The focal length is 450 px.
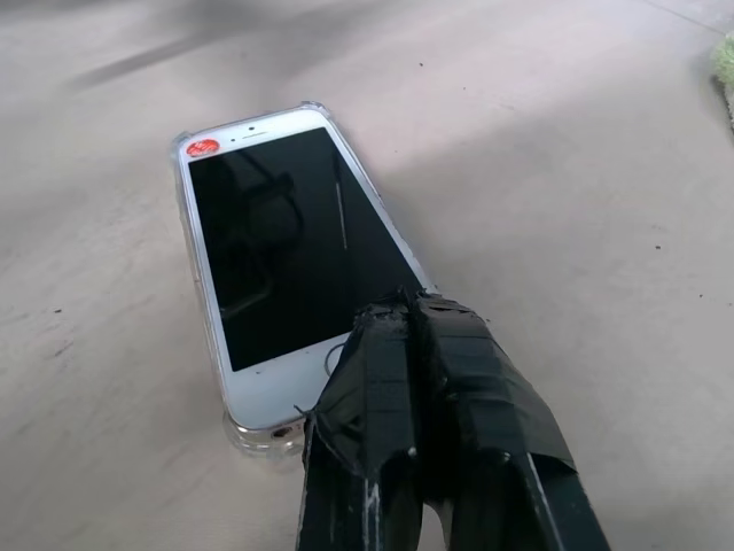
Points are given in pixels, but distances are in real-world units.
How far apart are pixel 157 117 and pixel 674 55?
21.0 cm

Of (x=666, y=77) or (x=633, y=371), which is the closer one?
(x=633, y=371)

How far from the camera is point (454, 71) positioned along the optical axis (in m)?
0.187

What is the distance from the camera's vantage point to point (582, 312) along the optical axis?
11.8 centimetres

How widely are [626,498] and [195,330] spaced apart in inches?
4.18

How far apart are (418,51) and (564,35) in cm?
6.5

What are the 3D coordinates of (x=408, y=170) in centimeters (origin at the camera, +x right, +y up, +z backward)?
(1.6, 3.5, -15.3)

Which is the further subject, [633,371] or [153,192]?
[153,192]

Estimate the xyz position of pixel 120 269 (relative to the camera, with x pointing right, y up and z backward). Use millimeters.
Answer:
(-71, 2, -134)

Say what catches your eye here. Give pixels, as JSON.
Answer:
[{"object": "clear plastic phone case", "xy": [181, 219]}]

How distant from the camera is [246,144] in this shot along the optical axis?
15.7 centimetres

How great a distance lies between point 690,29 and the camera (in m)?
0.193

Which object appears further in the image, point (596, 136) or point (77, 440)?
point (596, 136)

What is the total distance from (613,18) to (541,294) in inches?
6.25

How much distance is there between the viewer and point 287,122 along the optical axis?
0.163 meters

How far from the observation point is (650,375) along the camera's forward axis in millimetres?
107

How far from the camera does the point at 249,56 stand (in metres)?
0.200

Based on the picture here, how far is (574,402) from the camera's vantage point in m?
0.104
